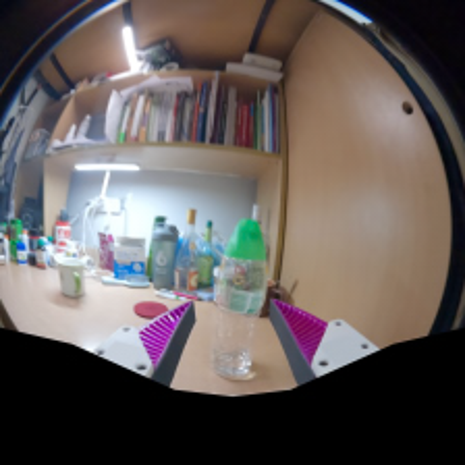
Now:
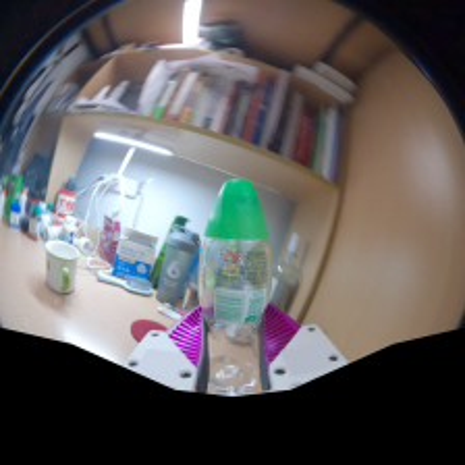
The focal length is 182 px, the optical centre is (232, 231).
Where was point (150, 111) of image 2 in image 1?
[115, 138]
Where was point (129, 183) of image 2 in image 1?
[112, 202]
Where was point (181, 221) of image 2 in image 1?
[160, 219]
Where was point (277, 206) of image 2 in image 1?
[243, 188]
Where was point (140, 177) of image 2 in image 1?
[120, 194]
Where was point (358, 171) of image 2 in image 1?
[295, 138]
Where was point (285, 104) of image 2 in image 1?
[221, 101]
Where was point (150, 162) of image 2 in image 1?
[126, 179]
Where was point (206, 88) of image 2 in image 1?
[154, 106]
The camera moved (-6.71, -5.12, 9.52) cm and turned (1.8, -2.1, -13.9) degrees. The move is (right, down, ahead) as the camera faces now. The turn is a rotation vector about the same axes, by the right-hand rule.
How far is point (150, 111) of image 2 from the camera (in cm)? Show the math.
In image 1: (115, 138)
Lens distortion: too large to triangulate
Depth by eye ≈ 40.7 cm
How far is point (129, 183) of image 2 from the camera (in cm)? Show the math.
In image 1: (112, 202)
Lens distortion: too large to triangulate
Depth by eye ≈ 69.1 cm
